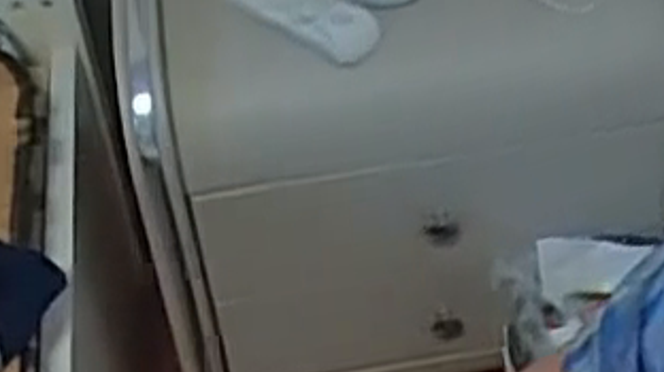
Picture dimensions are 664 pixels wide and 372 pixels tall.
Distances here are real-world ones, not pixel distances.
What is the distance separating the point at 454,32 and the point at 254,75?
0.17 metres

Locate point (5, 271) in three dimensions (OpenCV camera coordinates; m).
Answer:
(-0.234, 0.061, 0.985)

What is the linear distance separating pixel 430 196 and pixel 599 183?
0.516 feet

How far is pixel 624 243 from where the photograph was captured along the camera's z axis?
3.948ft

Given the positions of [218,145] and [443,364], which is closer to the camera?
[218,145]

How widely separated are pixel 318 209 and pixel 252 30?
16.4 centimetres

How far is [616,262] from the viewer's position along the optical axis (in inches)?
46.88

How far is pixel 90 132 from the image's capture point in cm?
128.5

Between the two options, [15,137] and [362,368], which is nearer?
[15,137]

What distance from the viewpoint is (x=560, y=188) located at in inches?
46.80

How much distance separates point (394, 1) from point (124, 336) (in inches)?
15.38

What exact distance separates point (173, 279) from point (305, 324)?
128mm

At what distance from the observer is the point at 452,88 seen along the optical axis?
1113mm

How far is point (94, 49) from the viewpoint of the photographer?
1398mm

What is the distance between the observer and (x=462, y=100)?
44.10 inches

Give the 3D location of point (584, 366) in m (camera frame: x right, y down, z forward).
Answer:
(0.080, 0.057, 0.433)

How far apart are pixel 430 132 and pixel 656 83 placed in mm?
222

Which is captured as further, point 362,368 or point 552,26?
point 362,368

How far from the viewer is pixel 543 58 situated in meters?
1.14

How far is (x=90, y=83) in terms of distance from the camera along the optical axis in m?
1.34

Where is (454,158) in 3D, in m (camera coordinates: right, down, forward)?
(0.103, -0.023, 1.142)
